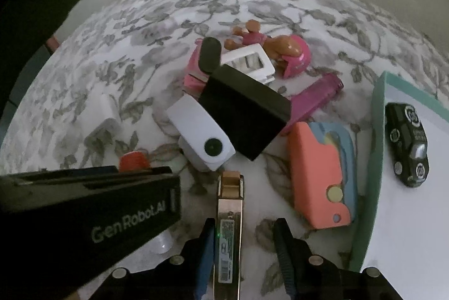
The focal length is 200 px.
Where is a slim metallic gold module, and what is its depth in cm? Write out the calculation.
Pixel: (230, 184)
Edge pixels: (216, 236), (241, 237)
Span in pixels = √((241 − 216)² + (237 − 236)²) = 25 px
Actual span ≈ 1.4 cm
Distance from the camera = focal length × actual span / span in pixels = 200 × 1.4 / 25 = 11.2 cm
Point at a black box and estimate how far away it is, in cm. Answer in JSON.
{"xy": [251, 113], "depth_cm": 10.3}
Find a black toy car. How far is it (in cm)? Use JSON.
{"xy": [403, 125], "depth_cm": 10.8}
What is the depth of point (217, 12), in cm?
20.7
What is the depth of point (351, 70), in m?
0.157
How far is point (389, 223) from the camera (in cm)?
11.1
